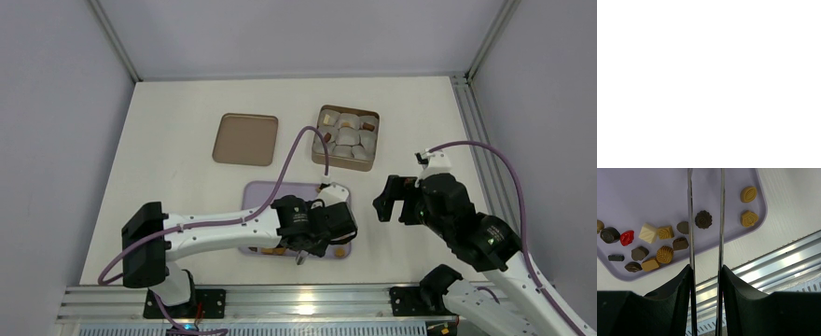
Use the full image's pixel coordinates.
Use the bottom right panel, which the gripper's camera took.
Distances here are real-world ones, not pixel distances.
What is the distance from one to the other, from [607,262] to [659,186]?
0.577ft

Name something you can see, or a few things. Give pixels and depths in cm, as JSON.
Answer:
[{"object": "dark fluted chocolate", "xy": [703, 219], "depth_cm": 21.2}]

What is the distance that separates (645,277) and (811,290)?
0.34 m

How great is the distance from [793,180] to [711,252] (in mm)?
171

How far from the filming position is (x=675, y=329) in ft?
0.25

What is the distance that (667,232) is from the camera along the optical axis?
223 mm

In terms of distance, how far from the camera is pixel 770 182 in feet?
0.68

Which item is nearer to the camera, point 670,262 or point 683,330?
point 683,330

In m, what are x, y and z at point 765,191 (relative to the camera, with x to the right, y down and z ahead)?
(0.087, -0.095, 0.211)

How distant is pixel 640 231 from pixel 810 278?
0.33 metres

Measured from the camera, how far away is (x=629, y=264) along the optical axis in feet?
0.84

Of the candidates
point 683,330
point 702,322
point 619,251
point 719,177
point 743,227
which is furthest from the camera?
point 702,322

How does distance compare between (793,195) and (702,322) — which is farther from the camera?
(702,322)

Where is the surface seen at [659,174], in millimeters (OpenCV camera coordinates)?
(-75, -118, 205)

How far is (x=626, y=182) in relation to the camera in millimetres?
211

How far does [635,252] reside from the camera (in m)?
0.24

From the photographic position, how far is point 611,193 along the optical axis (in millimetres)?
217

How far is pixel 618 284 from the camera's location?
0.29 m
